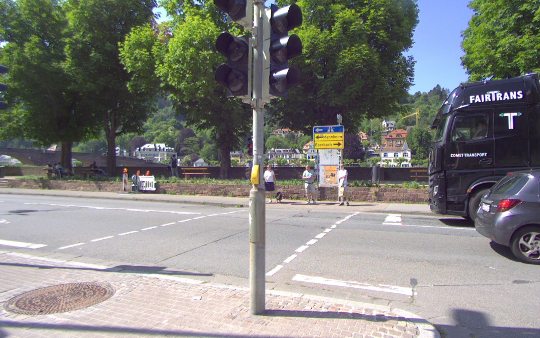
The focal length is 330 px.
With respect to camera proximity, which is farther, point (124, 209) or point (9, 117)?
point (9, 117)

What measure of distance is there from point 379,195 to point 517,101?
757 cm

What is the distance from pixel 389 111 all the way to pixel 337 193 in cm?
686

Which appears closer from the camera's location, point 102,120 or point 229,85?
point 229,85

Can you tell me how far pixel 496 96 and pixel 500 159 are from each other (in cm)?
161

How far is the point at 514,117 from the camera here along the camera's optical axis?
339 inches

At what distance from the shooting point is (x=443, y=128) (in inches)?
360

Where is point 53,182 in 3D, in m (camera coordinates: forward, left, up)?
(23.74, 15.24, -0.88)

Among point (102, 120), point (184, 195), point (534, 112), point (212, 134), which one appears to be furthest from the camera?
point (102, 120)

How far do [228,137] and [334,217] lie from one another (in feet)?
56.8

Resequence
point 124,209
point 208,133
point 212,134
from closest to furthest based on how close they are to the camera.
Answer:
point 124,209 < point 208,133 < point 212,134

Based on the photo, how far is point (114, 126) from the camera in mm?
28981

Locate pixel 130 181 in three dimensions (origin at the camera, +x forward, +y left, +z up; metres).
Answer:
(21.14, 8.82, -0.76)

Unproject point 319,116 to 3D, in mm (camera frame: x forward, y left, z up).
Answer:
(22818, -3462, 3481)

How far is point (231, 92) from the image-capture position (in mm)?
3170

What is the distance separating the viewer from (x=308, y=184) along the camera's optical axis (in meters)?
15.5

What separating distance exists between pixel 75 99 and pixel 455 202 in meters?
37.1

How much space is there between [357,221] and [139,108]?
85.0 feet

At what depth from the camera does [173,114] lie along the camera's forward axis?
23245mm

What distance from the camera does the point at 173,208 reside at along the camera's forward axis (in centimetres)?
1258

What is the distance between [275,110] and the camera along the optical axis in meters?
21.3

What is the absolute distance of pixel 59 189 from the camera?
70.6 ft

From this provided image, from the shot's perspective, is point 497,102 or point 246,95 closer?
point 246,95
